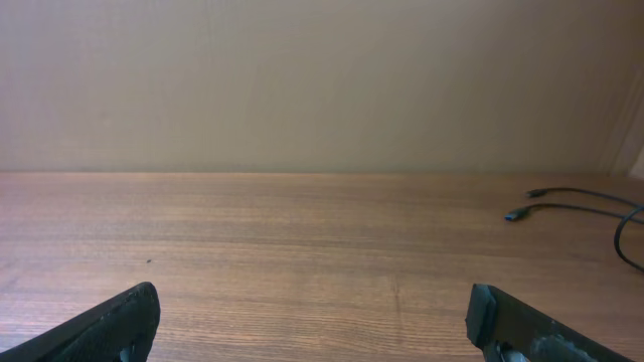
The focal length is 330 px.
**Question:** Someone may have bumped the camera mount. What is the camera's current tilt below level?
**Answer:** around 25°

